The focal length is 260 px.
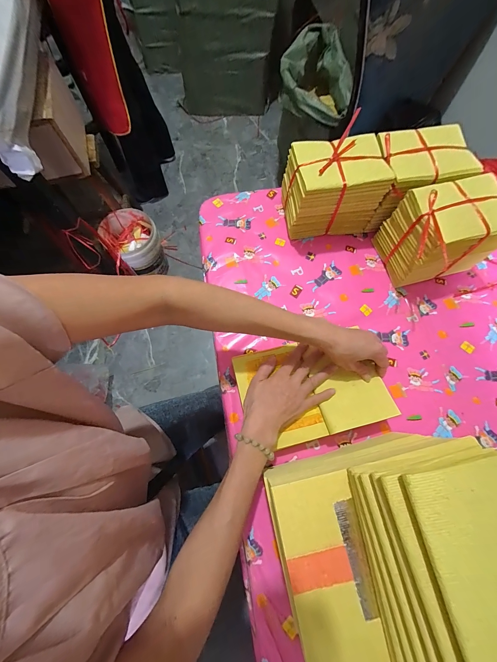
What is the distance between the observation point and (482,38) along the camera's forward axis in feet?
2.630

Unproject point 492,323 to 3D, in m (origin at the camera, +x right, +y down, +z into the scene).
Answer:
(0.476, -0.016, 0.498)

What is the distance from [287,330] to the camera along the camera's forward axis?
1.138 feet

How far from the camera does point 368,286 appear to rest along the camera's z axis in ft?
1.703

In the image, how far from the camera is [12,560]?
0.156 meters

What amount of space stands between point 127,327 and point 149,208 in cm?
145.0

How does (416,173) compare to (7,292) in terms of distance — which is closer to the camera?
(7,292)

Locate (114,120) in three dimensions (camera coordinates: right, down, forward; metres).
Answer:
(-0.692, -1.089, 1.320)

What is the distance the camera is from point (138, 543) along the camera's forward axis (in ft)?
0.899

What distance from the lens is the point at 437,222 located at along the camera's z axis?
0.410 meters

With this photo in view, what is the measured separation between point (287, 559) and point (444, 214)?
1.714 feet

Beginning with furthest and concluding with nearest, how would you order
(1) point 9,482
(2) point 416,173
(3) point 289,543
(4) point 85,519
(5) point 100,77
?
(5) point 100,77
(2) point 416,173
(3) point 289,543
(4) point 85,519
(1) point 9,482

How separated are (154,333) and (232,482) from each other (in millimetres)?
1053

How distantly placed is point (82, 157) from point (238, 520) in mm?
1192

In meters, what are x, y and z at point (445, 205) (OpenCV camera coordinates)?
(0.324, -0.207, 0.419)

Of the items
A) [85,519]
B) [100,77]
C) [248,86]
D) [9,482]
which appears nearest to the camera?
[9,482]

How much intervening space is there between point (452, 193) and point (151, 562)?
2.251 ft

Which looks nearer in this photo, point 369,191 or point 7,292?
point 7,292

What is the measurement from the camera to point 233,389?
1.486ft

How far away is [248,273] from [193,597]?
0.477 metres

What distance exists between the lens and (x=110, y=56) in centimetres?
107.2

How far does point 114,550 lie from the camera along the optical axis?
231 mm

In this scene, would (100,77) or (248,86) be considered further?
(248,86)
